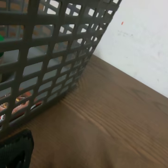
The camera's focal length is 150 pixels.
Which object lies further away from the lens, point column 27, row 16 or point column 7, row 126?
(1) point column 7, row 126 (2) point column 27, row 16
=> 1
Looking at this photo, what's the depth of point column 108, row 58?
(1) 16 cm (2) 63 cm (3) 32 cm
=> 2
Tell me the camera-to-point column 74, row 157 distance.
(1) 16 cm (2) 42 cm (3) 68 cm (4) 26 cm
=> 4
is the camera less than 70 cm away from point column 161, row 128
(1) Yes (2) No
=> 1
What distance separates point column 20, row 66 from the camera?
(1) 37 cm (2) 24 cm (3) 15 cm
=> 3
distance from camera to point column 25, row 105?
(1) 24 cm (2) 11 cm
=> 1
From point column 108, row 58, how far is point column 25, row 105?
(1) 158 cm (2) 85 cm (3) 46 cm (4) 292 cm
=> 3
